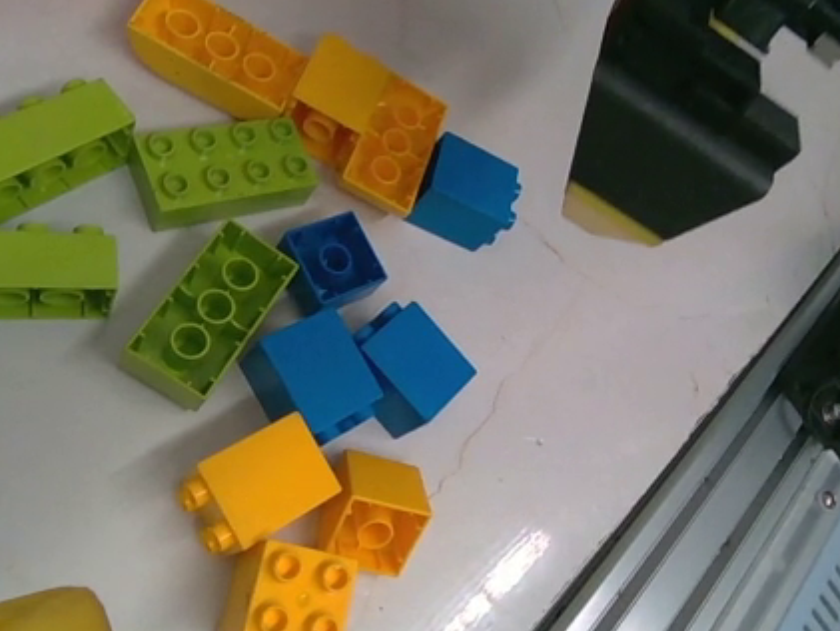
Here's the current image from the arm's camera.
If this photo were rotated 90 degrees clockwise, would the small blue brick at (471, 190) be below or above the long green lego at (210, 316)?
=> below
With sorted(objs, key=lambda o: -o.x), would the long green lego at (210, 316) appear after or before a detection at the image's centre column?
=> after
